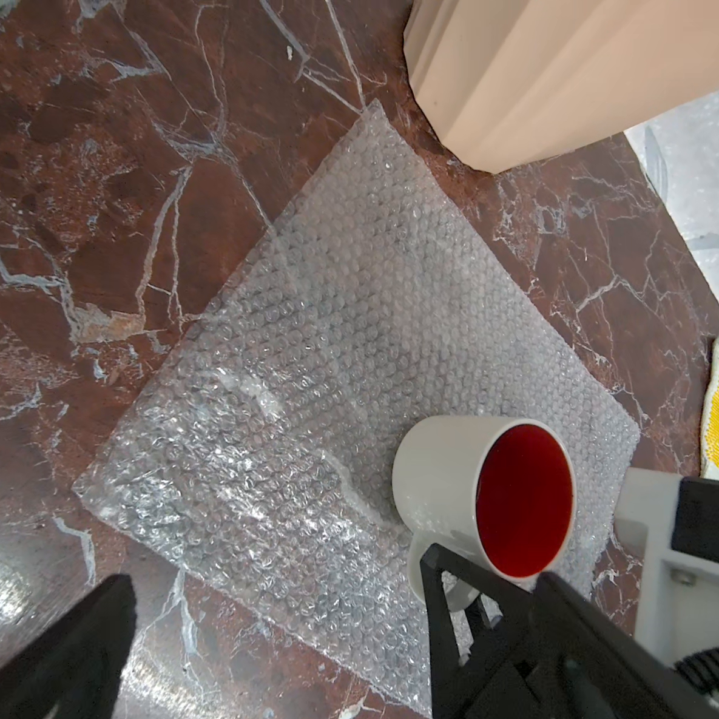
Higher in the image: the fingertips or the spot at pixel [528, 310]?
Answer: The spot at pixel [528, 310].
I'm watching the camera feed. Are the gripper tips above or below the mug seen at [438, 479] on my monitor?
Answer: Below.
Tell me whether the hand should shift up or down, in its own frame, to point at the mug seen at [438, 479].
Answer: down
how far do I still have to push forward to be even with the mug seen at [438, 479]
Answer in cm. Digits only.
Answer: 12.3
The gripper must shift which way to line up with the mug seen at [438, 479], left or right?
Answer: right
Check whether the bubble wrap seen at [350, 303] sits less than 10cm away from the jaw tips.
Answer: No.
